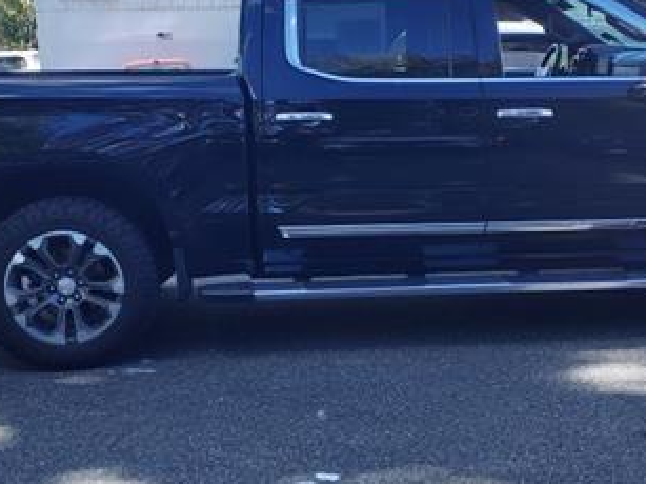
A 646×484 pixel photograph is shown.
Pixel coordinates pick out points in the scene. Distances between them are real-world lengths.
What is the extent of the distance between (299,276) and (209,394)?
2.73ft

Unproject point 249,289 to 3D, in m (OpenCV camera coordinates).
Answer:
(-0.38, 0.24, 5.60)

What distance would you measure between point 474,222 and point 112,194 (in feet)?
6.22

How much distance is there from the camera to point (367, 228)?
5558 millimetres

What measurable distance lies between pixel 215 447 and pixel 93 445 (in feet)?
1.75

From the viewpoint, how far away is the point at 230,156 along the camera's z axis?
5485 millimetres

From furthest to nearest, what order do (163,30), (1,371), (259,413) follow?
(163,30)
(1,371)
(259,413)

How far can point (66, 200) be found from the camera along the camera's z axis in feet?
18.3

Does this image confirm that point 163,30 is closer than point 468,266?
No

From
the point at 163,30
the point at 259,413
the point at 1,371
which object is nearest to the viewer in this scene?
the point at 259,413

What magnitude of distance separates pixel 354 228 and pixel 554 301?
1778 mm

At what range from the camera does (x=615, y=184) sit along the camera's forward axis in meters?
5.56

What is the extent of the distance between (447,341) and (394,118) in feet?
4.26

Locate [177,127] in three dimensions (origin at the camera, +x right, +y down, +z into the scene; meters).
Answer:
(-0.73, -0.58, 5.45)

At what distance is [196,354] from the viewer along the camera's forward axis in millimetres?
5913

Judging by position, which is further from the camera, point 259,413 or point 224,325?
point 224,325

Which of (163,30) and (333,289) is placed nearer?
(333,289)

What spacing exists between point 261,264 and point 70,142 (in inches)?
45.2

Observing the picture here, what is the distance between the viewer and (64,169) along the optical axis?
5.54 meters

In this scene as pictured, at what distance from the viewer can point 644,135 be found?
551cm

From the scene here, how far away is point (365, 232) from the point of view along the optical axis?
557 cm

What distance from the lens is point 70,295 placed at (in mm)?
5574

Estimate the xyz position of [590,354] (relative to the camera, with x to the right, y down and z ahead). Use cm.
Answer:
(140, 59, 557)
